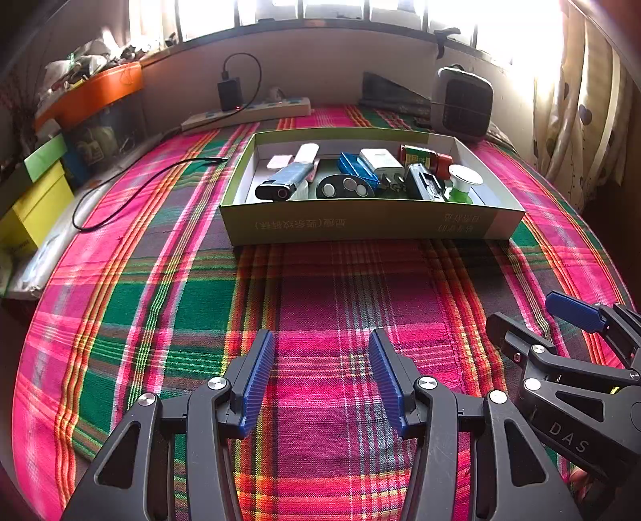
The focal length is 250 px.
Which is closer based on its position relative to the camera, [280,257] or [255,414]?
[255,414]

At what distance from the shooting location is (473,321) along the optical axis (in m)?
0.130

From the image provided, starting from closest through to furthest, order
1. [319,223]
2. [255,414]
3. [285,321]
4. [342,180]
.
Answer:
1. [255,414]
2. [285,321]
3. [319,223]
4. [342,180]

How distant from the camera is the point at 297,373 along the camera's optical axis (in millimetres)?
115

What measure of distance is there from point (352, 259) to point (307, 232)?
34 millimetres

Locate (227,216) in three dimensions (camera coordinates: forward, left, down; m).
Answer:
(0.148, 0.059, -0.036)

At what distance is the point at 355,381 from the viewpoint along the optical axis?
112mm

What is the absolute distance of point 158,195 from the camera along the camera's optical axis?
0.752 feet

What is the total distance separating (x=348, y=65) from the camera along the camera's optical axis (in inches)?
15.38

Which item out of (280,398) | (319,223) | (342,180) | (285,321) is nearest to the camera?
(280,398)

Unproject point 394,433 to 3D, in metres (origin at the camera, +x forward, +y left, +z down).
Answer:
(0.094, -0.035, 0.075)

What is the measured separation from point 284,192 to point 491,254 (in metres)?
0.165

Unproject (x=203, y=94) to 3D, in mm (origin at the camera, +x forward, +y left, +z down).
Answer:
(407, 265, -403)

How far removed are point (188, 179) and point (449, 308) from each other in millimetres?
288

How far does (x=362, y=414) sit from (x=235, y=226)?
135 millimetres

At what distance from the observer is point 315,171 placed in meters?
0.224

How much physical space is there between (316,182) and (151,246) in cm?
16.0

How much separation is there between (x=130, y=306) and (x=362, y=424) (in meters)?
0.168

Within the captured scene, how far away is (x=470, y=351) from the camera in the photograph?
11.8 centimetres

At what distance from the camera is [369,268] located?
0.157m

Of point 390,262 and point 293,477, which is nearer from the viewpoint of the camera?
point 293,477

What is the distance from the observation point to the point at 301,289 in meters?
0.147

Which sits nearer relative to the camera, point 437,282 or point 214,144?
point 437,282
